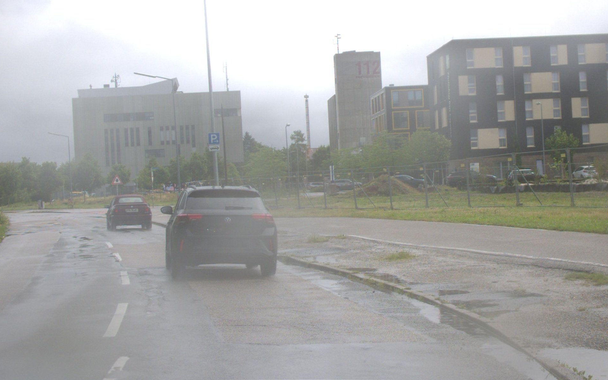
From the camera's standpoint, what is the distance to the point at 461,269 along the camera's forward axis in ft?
59.9

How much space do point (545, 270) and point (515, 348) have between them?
7.01 metres

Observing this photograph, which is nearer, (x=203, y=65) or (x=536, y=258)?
(x=536, y=258)

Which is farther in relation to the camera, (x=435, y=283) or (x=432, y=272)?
(x=432, y=272)

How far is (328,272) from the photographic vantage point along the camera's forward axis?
20140 millimetres

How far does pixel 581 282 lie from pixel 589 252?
3.29m

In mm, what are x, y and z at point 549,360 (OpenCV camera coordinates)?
(2117, 1457, 9437)

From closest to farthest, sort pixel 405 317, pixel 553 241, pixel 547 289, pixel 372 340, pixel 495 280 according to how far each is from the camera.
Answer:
1. pixel 372 340
2. pixel 405 317
3. pixel 547 289
4. pixel 495 280
5. pixel 553 241

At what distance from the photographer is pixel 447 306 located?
13815mm

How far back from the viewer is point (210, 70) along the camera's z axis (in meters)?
39.1

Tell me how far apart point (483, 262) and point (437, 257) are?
1544 millimetres

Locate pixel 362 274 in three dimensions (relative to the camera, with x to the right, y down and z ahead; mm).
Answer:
(968, 1403, 18236)

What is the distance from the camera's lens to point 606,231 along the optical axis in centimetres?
2194

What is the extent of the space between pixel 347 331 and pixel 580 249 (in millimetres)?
8826

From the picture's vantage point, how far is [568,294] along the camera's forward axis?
1402 cm

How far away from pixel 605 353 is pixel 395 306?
454 cm

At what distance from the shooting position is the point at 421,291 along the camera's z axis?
1558cm

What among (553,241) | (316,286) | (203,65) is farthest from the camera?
(203,65)

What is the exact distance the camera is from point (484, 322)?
11.7 metres

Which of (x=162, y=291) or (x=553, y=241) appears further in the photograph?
(x=553, y=241)

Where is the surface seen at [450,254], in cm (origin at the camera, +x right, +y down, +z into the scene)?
(282, 123, 2102)

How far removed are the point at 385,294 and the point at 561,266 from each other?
124 inches

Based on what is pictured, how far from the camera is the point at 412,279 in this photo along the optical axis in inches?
667
